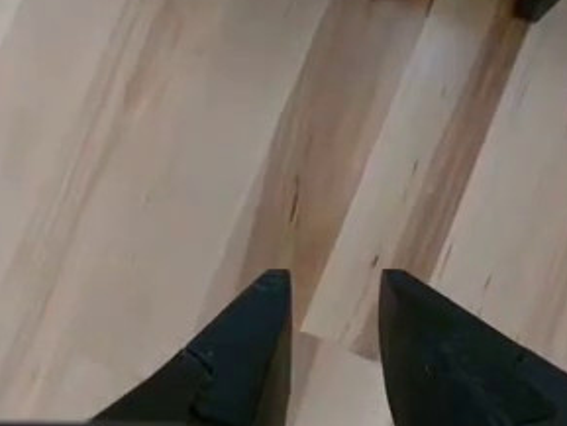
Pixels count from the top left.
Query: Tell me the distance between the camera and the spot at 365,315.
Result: ~279 millimetres
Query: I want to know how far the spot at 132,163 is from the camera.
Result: ~286 millimetres
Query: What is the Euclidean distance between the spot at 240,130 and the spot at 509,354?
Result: ~221 millimetres
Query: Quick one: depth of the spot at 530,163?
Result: ~278 millimetres
